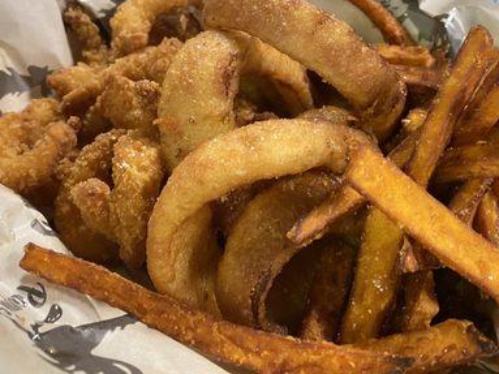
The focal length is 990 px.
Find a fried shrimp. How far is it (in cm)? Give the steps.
Pixel: (124, 197)
Edge pixels: (121, 259), (137, 133)
Size in the image = sqrt((137 - 121)**2 + (259 - 133)**2) = 127 px
Actual size ~ 4.5 cm
Depth = focal length * actual size / size in the image = 990 * 4.5 / 127 = 35.1 cm
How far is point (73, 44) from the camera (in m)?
0.452
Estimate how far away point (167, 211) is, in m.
0.322
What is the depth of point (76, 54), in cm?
45.3
